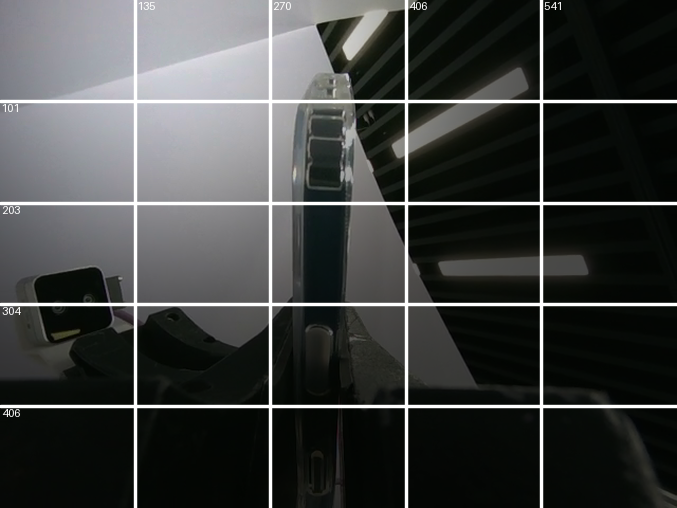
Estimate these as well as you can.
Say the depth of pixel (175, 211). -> approximately 0.81 metres
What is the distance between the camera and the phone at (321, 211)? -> approximately 0.08 metres
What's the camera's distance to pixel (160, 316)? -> approximately 0.25 metres
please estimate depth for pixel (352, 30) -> approximately 2.81 metres
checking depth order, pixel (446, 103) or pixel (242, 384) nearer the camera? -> pixel (242, 384)
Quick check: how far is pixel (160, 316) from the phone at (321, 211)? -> approximately 0.21 metres
